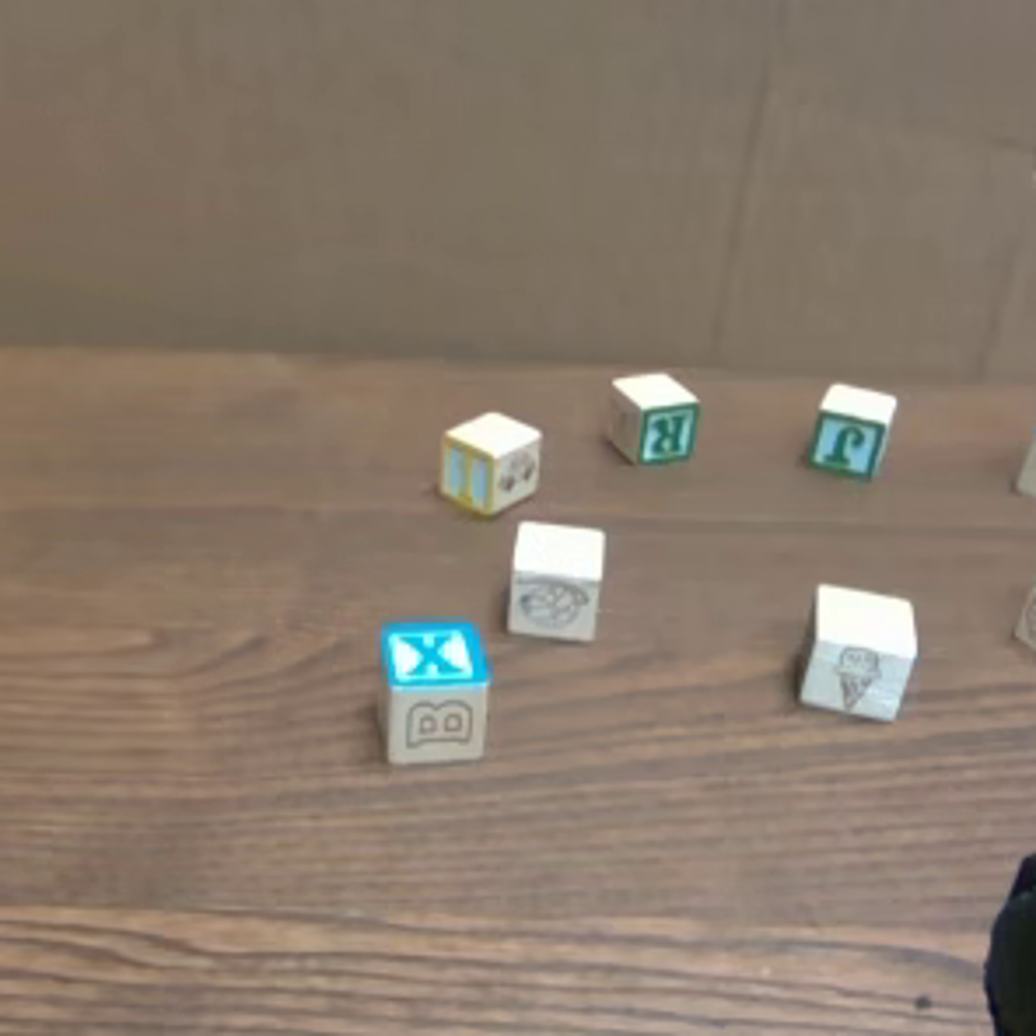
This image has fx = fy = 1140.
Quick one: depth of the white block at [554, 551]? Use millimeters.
398 millimeters.
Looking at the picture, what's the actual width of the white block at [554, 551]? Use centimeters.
3.1 centimeters.
